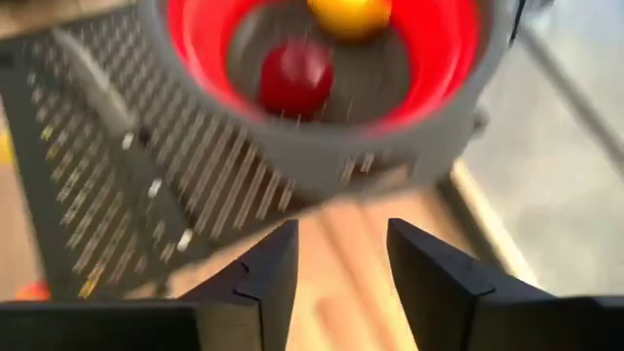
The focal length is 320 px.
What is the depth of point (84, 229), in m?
0.195
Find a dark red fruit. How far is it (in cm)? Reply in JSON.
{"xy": [297, 71], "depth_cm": 20.5}
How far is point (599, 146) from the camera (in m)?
1.427
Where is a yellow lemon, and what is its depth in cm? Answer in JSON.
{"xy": [352, 19], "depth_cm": 22.9}
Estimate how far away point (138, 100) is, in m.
0.225
